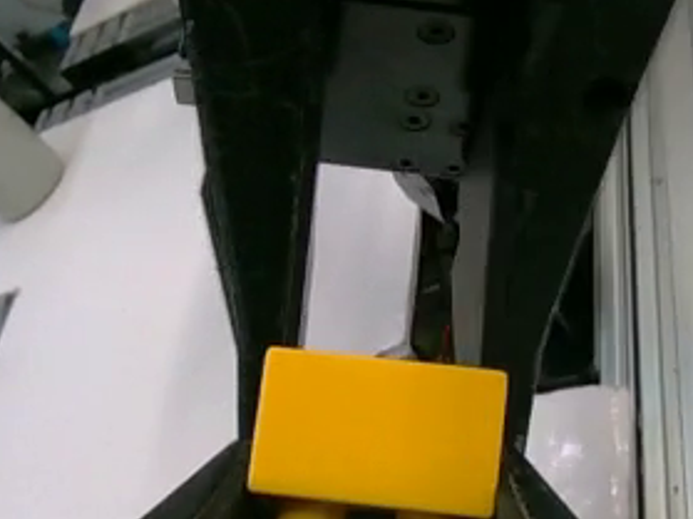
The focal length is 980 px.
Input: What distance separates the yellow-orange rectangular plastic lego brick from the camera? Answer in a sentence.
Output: In this image, the depth of the yellow-orange rectangular plastic lego brick is roughly 4.9 inches.
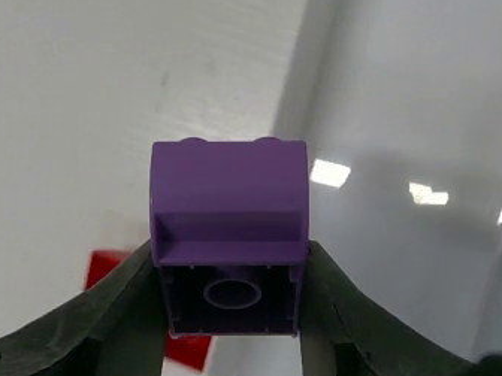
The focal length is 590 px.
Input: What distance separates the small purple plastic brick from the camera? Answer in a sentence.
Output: In this image, the depth of the small purple plastic brick is roughly 4.7 inches.
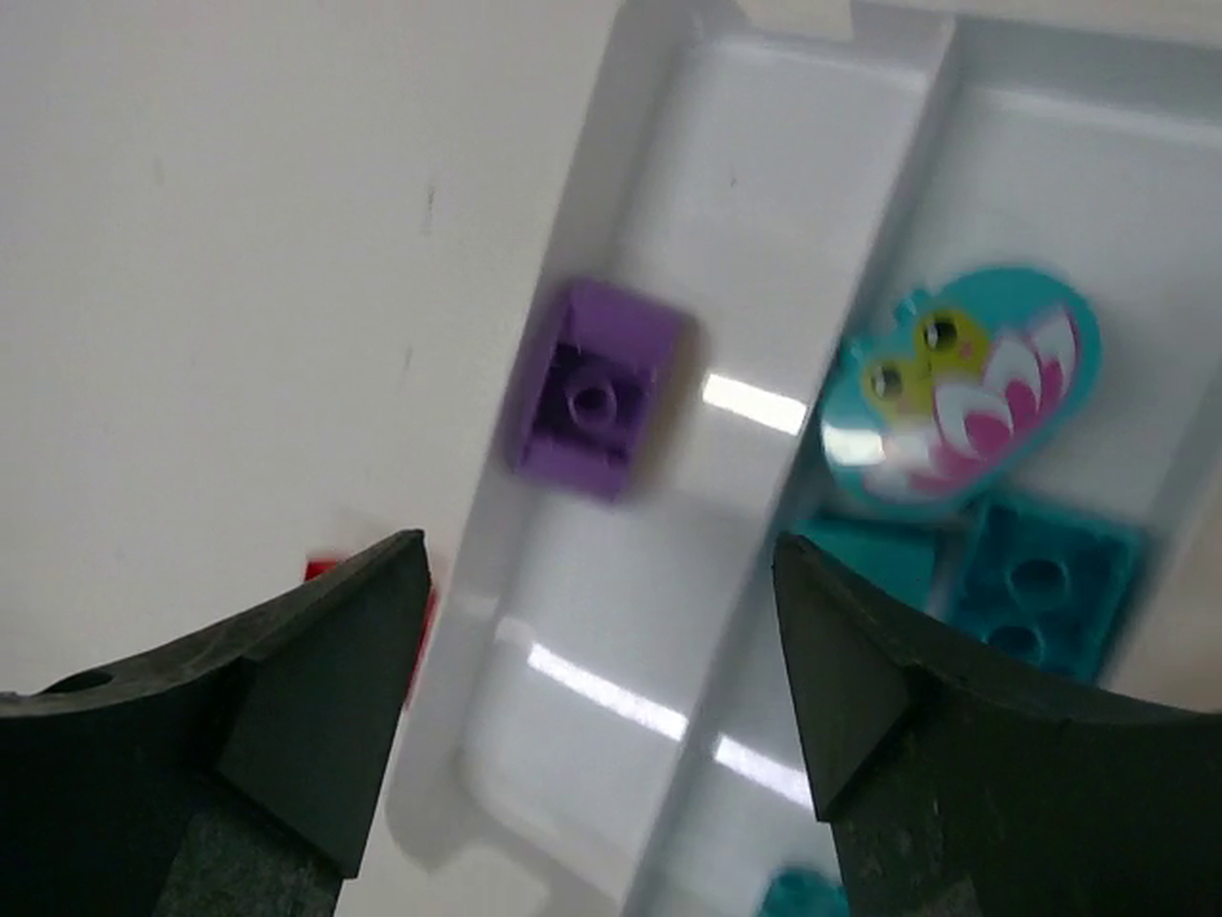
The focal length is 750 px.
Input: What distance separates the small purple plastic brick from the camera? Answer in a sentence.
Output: In this image, the depth of the small purple plastic brick is roughly 8.0 inches.
